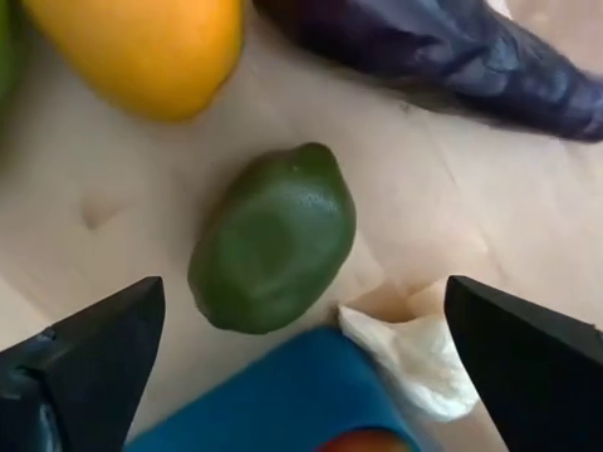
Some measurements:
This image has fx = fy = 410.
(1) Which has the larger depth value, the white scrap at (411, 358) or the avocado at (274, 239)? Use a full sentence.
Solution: Depth comparison of the white scrap at (411, 358) and the avocado at (274, 239): the farther is the white scrap.
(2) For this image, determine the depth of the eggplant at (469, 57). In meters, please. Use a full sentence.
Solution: The eggplant at (469, 57) lies at roughly 0.131 m from the camera.
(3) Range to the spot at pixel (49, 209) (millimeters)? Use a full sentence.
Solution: The spot at pixel (49, 209) has a depth from the camera of 163 mm.
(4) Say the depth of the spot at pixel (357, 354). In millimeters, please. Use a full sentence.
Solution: Along the camera's viewing axis, the spot at pixel (357, 354) is 188 mm out.
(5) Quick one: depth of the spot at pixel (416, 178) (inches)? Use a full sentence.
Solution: Measured from the camera, the spot at pixel (416, 178) is 7.2 in away.
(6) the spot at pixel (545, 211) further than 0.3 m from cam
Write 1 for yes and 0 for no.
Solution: 0
